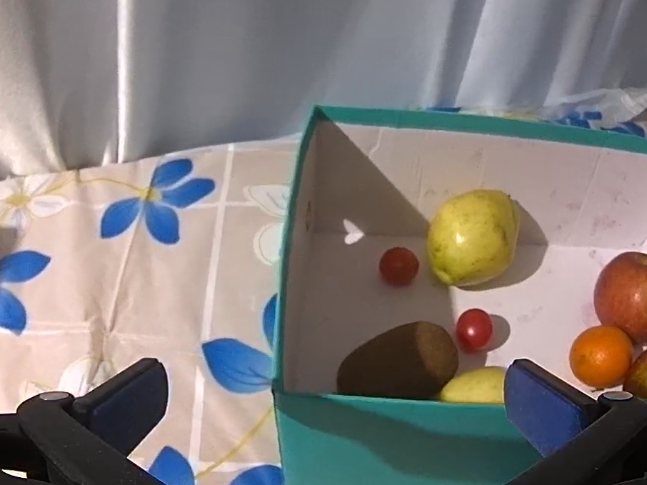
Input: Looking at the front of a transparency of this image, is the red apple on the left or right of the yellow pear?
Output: right
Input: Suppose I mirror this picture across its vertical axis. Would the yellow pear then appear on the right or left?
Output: left
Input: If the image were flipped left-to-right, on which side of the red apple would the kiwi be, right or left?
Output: right
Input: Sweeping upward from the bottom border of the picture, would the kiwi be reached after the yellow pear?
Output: no
